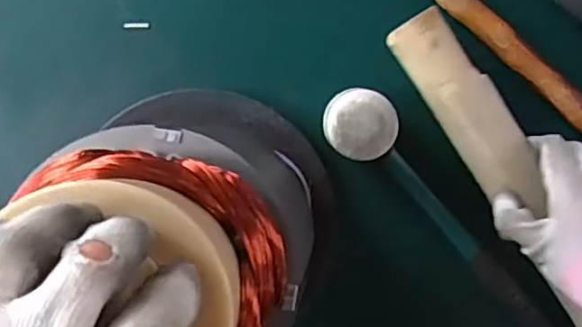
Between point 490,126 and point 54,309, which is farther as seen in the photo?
point 490,126

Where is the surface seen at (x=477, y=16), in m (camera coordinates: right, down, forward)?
(0.137, -0.108, 0.416)

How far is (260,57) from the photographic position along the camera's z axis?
1.516 feet

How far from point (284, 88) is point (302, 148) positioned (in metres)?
0.051

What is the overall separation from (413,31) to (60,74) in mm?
266

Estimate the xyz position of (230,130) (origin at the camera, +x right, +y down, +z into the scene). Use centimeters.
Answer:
(-4.1, -2.4, 42.9)

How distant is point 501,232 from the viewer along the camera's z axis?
0.386 metres

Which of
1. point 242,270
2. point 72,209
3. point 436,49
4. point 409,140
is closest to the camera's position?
point 72,209

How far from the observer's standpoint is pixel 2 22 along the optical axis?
0.473 meters

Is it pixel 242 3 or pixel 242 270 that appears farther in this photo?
pixel 242 3

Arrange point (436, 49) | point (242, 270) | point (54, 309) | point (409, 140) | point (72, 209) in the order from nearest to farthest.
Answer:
point (54, 309) → point (72, 209) → point (242, 270) → point (436, 49) → point (409, 140)

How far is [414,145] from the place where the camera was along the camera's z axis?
439mm

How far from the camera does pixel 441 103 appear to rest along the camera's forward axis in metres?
0.400

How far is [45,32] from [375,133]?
26.5 cm

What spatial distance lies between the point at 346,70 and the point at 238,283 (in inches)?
8.54

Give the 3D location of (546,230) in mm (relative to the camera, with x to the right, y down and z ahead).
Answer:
(164, 44, 366)

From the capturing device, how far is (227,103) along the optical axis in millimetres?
449

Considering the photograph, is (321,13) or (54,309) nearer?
(54,309)

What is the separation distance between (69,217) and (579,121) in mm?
355

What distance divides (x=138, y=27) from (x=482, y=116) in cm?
26.5

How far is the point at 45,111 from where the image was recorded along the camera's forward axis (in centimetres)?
47.1

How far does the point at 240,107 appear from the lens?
44.9 centimetres

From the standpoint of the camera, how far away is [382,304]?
46.6cm
